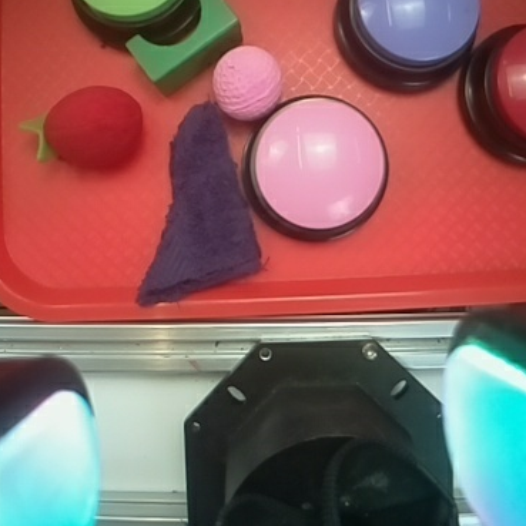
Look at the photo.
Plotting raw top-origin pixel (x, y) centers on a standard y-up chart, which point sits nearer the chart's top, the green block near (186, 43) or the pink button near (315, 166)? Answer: the pink button
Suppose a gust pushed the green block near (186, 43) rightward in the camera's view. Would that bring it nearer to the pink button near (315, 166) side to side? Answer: yes
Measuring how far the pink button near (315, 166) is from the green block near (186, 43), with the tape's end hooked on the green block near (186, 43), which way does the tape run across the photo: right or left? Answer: right
